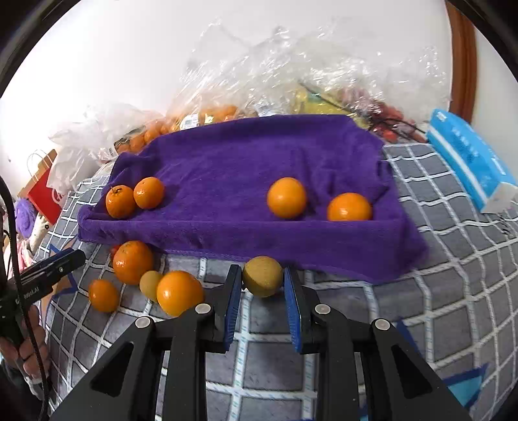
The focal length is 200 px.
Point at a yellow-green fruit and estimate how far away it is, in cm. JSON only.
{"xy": [262, 276], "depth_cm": 11.0}
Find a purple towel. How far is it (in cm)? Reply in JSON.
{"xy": [246, 168], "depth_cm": 23.4}
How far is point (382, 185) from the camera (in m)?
0.130
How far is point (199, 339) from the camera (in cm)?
6.1
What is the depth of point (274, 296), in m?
0.131
